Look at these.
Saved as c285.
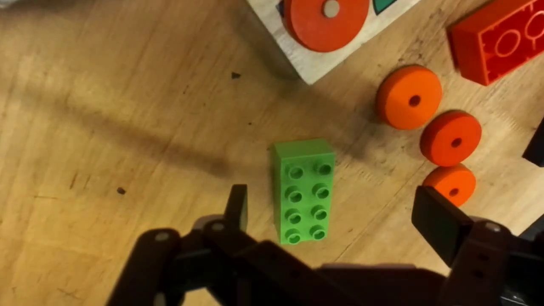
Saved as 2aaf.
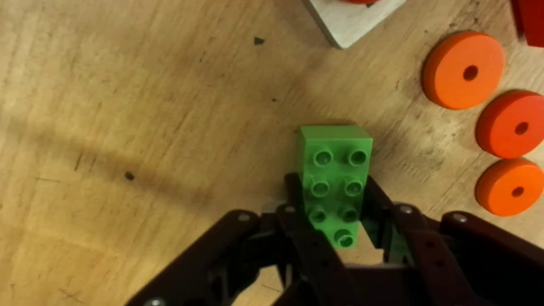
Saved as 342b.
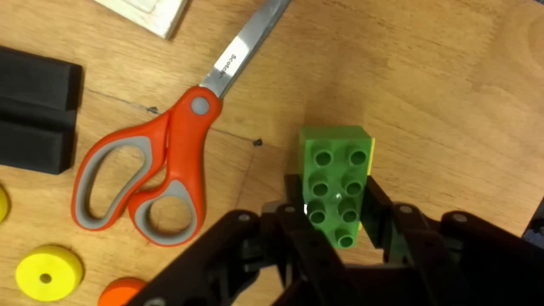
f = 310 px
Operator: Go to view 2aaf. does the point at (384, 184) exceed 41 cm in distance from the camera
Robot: No
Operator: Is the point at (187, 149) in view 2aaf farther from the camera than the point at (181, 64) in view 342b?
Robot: No
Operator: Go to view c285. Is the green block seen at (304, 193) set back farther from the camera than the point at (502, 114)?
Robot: No
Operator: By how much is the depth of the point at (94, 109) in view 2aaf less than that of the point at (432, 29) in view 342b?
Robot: 6.0 cm
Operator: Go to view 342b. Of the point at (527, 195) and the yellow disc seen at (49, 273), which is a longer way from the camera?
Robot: The point at (527, 195)
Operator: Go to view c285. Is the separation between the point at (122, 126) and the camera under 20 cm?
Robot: Yes
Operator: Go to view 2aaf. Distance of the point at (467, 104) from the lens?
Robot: 15.2 cm
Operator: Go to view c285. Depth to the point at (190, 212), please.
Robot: 19.2 cm
